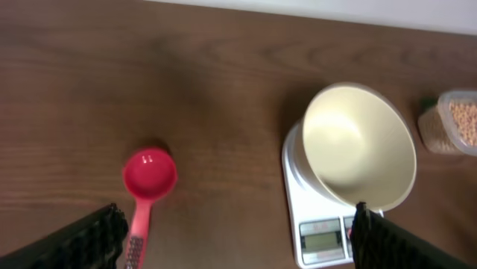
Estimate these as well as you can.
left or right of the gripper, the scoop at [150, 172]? Left
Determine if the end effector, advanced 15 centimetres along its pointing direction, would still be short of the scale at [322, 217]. Yes
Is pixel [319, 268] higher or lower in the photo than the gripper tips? Lower
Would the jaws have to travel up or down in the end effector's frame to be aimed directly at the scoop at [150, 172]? Down
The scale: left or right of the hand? Right
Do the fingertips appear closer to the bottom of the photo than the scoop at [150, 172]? Yes
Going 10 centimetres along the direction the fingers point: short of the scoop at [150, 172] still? Yes
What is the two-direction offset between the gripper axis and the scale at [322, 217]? Right: 12.0 centimetres and down: 19.1 centimetres
